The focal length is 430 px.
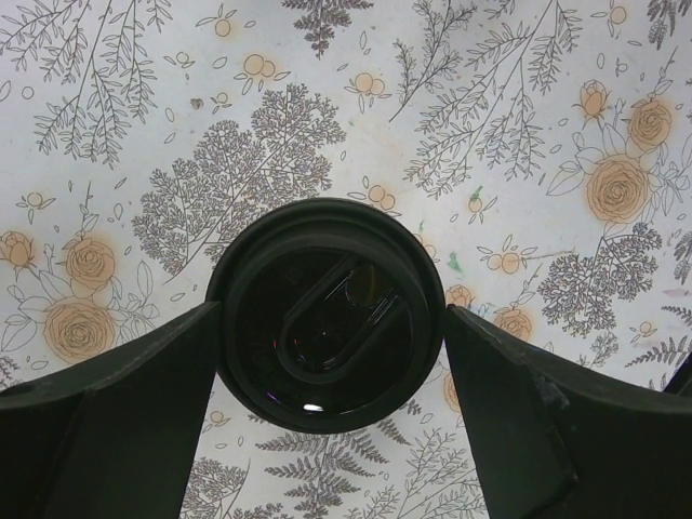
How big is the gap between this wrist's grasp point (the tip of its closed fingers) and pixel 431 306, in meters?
0.04

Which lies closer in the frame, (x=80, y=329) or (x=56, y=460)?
(x=56, y=460)

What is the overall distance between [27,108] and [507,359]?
0.848ft

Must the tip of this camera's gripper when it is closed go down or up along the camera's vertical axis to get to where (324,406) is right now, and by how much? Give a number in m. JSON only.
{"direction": "down", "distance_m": 0.032}

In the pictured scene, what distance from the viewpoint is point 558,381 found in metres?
0.08

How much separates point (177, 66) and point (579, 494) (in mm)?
244

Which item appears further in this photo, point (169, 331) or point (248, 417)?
point (248, 417)

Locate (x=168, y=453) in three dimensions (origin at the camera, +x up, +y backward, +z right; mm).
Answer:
(-47, -104, -42)

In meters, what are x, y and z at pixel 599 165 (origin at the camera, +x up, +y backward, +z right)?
(0.058, -0.250, 0.156)

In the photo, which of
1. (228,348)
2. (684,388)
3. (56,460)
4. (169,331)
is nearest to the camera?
(56,460)

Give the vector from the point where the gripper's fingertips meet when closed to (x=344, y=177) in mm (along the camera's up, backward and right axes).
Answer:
(66, -90, 5)

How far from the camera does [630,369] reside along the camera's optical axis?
0.892 feet

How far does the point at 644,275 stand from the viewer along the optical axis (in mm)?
263

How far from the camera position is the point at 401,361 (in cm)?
14.7

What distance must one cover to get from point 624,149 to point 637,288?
3.39 inches

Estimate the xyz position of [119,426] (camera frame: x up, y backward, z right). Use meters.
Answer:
(-0.032, -0.081, -0.042)

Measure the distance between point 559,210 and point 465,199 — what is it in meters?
0.06

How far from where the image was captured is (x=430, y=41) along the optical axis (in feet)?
0.76

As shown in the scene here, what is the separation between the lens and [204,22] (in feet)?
0.72

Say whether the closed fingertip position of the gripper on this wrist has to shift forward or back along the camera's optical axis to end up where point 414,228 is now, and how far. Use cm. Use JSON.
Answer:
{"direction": "forward", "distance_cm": 9.7}

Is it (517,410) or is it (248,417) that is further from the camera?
(248,417)

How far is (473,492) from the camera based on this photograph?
276 millimetres

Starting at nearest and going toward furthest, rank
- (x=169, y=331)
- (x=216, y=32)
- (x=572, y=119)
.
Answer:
1. (x=169, y=331)
2. (x=216, y=32)
3. (x=572, y=119)

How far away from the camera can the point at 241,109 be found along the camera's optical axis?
0.23m

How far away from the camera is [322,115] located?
0.764 ft

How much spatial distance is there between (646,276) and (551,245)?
0.220 feet

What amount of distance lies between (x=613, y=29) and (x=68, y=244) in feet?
1.08
